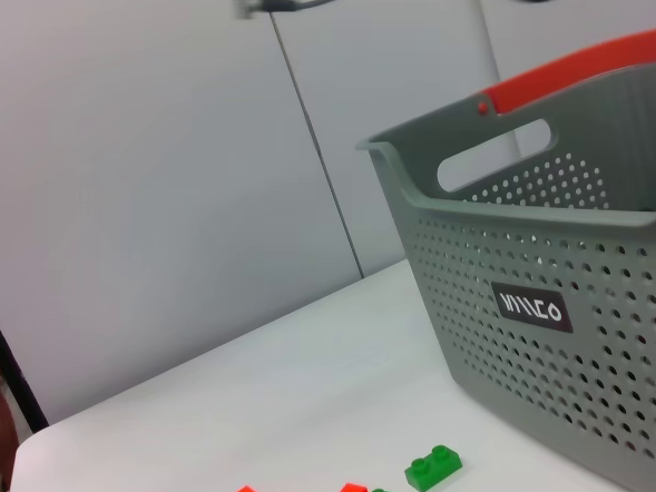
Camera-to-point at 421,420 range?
480 millimetres
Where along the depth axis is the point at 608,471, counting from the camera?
347 millimetres
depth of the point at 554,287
320 millimetres
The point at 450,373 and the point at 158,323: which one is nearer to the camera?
the point at 450,373
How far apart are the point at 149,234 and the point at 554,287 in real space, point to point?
529 millimetres
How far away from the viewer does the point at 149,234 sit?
751 millimetres
